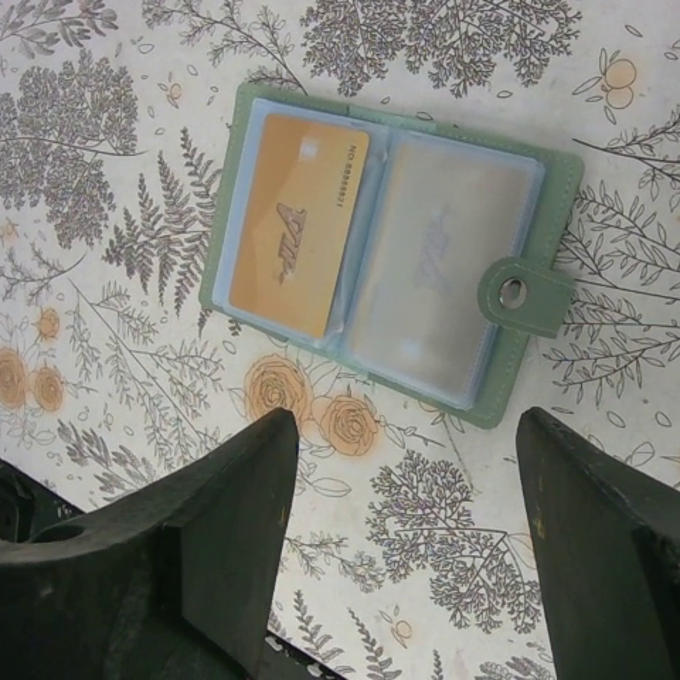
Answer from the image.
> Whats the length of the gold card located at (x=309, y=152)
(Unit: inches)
Approximately 3.3 in
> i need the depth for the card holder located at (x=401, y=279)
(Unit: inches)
Approximately 9.4 in
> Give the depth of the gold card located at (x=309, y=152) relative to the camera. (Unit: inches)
Approximately 9.9 in
